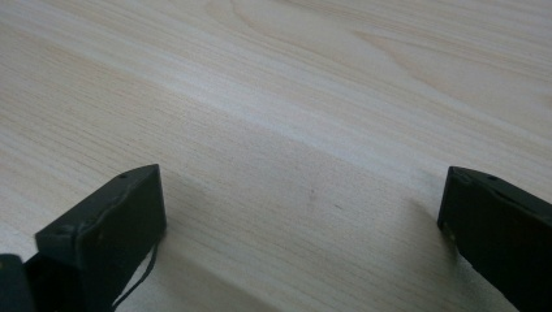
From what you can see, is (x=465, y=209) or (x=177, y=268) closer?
(x=465, y=209)

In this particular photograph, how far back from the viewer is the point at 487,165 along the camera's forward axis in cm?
12.1

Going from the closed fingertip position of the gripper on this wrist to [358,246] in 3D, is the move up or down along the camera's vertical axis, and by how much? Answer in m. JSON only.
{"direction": "down", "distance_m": 0.028}

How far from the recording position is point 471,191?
0.076m

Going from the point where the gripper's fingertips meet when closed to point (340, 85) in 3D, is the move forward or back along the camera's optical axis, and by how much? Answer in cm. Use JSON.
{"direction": "forward", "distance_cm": 2.8}

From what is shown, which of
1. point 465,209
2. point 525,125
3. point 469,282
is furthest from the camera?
point 525,125

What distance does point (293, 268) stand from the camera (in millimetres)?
104

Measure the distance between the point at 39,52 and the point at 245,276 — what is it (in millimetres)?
162

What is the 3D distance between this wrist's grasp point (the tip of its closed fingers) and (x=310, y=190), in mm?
10

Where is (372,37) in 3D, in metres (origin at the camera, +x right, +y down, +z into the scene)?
(0.054, -0.065, 0.155)

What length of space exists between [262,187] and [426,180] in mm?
69

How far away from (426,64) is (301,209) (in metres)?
0.102

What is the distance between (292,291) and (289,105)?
0.263ft

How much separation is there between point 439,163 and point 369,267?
5.5 centimetres

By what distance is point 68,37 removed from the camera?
157mm

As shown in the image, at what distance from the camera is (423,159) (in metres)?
0.122

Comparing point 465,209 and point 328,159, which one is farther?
point 328,159

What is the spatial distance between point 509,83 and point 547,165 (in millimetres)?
45

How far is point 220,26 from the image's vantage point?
15.8cm

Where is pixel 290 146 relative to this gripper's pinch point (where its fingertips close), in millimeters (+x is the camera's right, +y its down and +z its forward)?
(-2, -11, 13)

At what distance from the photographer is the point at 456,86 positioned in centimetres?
14.0

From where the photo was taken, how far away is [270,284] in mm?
102

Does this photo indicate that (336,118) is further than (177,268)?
Yes

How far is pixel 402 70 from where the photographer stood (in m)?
0.144

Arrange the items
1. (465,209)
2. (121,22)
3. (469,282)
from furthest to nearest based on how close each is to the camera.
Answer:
(121,22)
(469,282)
(465,209)

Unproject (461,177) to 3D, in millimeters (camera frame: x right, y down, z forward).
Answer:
(53, 6, 80)

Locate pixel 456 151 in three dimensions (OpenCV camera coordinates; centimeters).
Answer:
(8.0, -0.2, 12.4)
